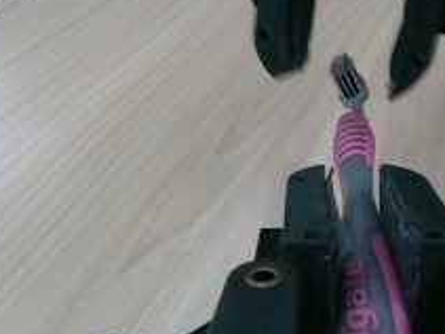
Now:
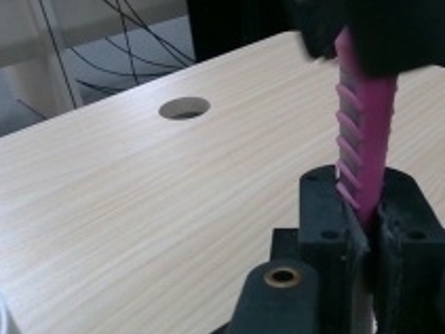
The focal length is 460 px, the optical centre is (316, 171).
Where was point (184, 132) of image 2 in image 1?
out of view
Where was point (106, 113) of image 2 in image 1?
out of view
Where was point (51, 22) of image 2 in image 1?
out of view
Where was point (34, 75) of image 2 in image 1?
out of view
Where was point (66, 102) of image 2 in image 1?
out of view
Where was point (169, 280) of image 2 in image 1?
out of view
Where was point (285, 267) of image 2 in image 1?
on the gripper
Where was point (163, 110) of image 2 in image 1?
out of view
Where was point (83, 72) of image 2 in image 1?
out of view
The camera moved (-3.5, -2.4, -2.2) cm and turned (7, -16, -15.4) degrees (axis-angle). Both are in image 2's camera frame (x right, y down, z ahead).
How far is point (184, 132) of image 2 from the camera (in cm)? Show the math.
Same point in image 1: out of view, so can't triangulate
Estimated depth ≈ 40.9 cm
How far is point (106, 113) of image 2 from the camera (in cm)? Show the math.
Same point in image 1: out of view, so can't triangulate
Estimated depth ≈ 44.2 cm
